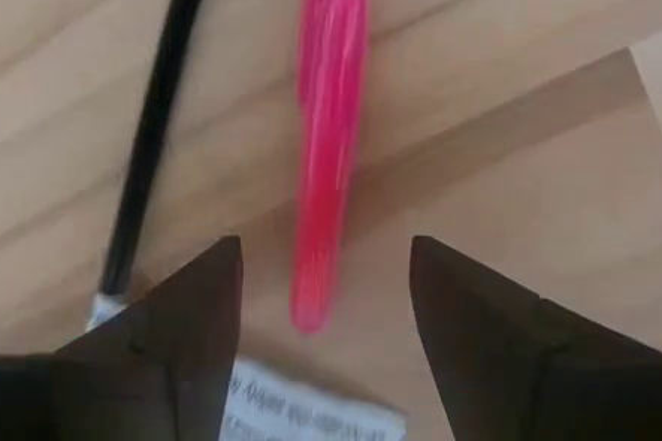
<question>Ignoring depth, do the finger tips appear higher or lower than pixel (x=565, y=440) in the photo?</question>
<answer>Higher.</answer>
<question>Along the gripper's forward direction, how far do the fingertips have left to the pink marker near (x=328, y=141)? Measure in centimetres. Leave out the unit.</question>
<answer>1.7</answer>
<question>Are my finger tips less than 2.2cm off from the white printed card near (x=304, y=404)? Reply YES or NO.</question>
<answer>NO.</answer>
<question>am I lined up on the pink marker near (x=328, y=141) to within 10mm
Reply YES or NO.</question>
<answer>NO.</answer>
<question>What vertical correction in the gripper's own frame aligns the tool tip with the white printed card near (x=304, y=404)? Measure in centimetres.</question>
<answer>down: 5.1</answer>
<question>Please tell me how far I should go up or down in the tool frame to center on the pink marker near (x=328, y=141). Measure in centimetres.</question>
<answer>up: 2.2</answer>
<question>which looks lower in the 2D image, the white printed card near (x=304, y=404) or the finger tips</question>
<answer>The white printed card near (x=304, y=404).</answer>
